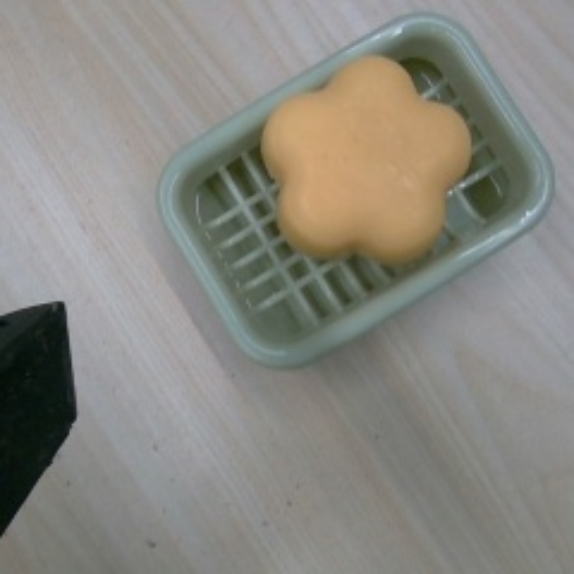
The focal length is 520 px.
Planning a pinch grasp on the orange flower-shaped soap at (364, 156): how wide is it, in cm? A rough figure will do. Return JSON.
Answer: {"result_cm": 6}
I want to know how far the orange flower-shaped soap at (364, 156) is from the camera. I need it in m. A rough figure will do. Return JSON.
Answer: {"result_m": 0.15}
